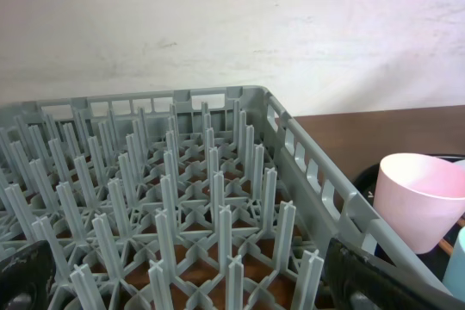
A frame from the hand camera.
- TCP approach distance the pink cup located at [419, 203] (centimetres): 13.2
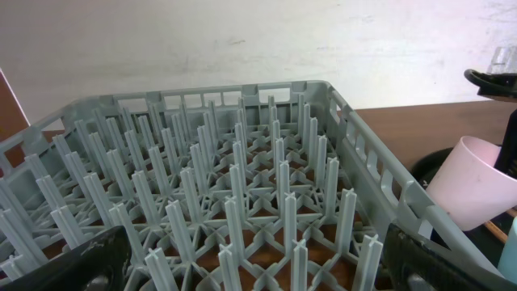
- TCP approach distance the pink cup located at [472, 190] (centimetres): 13.7
